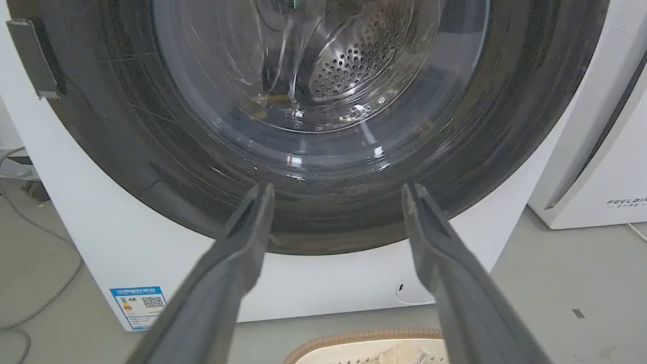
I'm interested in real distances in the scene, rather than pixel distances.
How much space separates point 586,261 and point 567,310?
0.17 meters

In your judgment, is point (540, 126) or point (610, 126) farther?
point (610, 126)

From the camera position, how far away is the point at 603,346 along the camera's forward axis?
0.55m

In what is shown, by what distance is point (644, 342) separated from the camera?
0.55 meters

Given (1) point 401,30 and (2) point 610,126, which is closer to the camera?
(1) point 401,30

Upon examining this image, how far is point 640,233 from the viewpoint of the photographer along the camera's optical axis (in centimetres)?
77.8

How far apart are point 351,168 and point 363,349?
0.759 feet

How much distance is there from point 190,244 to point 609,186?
857 mm

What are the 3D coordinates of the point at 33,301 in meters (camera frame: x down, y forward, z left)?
(0.221, 0.616, 0.539)

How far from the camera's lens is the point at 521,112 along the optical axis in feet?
1.03

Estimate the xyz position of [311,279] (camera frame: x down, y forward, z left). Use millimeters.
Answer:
(149, 503, 20)

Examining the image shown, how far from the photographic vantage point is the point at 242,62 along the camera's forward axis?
1.125ft

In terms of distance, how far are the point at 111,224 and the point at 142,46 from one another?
8.85 inches

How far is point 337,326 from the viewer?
57.3 centimetres

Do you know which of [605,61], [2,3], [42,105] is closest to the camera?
[2,3]

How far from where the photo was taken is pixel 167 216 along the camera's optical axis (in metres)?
0.36

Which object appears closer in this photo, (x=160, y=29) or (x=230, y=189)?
(x=160, y=29)

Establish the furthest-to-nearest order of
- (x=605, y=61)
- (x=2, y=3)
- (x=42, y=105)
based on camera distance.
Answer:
(x=605, y=61) > (x=42, y=105) > (x=2, y=3)

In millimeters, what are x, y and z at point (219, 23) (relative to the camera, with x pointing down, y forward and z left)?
(-153, 313, 100)

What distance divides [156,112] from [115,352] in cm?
44.9

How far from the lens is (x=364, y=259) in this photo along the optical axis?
489mm

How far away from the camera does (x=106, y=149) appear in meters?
0.31

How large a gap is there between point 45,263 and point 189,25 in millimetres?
666
